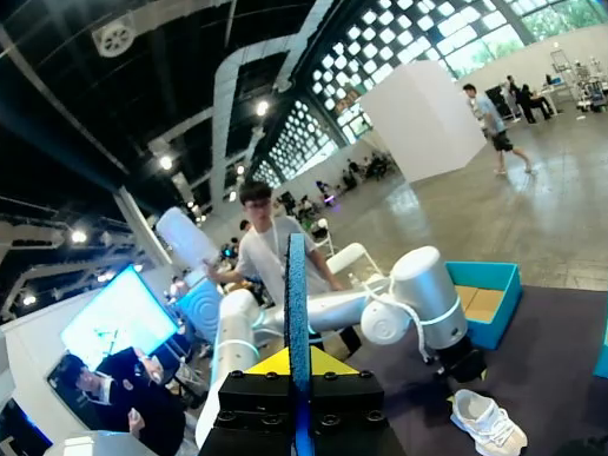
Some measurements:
Length of the straight line joining the surface at 207,166 and the surface at 481,202? Round it. Use a full sentence.
distance from the surface at 207,166 to the surface at 481,202 is roughly 7.5m

From this vantage point, how far off is the surface at 481,202? Round it. Use a full sentence.
From where the picture was taken, the surface at 481,202 is about 3.1m away.

Tell me if the surface at 336,55 is farther away than the surface at 108,318. Write 1 for yes and 0 for no.
1

I'd like the distance from the camera to the surface at 471,296. Round it. Use a full sentence.
Relative to the camera, the surface at 471,296 sits at a depth of 0.9m.

Give me the depth of the surface at 207,166. Round it. Use a full sentence.
Looking through the camera, the surface at 207,166 is about 7.5m away.

Can you tell how far the surface at 391,120 is from the camera? Round it. Use a full sentence.
From the lens, the surface at 391,120 is about 5.6m away.

